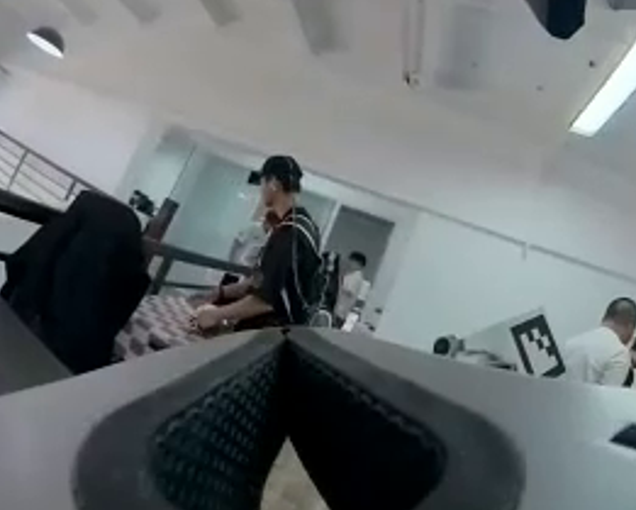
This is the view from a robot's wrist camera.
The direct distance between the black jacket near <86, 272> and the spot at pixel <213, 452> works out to 1152mm.
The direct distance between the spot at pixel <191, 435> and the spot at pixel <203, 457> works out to 9mm.
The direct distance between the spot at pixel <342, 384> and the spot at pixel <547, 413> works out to 45mm.
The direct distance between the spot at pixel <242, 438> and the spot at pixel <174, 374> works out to 27mm.
